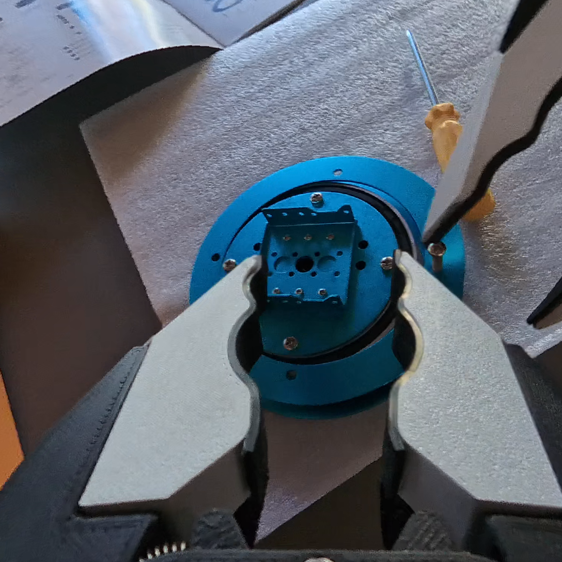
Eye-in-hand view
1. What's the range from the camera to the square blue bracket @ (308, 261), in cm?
18.4 centimetres
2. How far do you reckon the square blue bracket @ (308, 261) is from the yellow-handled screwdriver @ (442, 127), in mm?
101 millimetres
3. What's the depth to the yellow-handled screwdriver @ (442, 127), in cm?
20.5 centimetres
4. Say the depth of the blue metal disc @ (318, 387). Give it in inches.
6.0 inches
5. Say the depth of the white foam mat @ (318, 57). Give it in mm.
274 millimetres
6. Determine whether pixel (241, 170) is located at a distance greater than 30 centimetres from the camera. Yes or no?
No
